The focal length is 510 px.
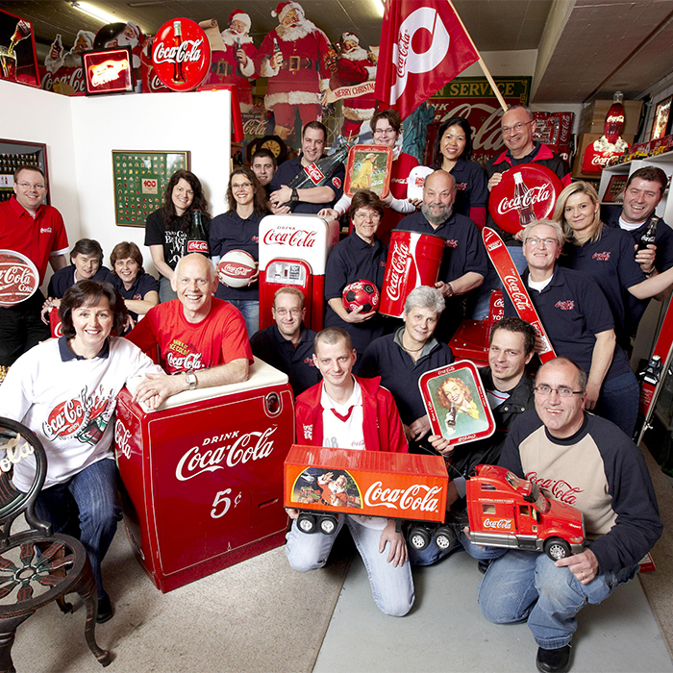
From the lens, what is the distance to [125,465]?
240 cm

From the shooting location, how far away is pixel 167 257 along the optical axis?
169 inches

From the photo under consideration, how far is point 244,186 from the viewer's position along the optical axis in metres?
3.75

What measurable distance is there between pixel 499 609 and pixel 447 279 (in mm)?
1978

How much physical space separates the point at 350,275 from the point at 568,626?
220 cm

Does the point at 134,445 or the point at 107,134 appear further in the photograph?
the point at 107,134

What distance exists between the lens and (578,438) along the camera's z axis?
6.74ft

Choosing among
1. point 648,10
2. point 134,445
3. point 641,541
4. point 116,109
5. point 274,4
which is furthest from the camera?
point 274,4

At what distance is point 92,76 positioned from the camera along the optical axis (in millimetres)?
4977

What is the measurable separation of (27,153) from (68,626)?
4.39m

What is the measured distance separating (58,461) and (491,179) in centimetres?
318

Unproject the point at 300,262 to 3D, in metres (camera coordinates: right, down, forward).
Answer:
(-0.25, -0.50, 3.46)

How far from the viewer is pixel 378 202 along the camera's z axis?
3279 mm

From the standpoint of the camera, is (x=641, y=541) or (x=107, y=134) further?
(x=107, y=134)

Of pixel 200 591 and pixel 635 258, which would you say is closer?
pixel 200 591

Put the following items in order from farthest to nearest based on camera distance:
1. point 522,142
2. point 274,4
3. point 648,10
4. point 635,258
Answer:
1. point 274,4
2. point 648,10
3. point 522,142
4. point 635,258

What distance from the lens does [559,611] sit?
200 centimetres

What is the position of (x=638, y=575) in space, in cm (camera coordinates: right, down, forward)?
(158, 125, 265)

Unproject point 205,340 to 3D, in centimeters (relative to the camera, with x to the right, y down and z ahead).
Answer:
(-68, 2, 263)

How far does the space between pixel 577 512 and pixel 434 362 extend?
1.07 m

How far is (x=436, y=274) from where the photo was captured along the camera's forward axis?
3.02 m

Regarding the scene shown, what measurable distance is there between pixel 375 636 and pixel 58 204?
5040mm

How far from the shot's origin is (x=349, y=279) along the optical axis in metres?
3.33
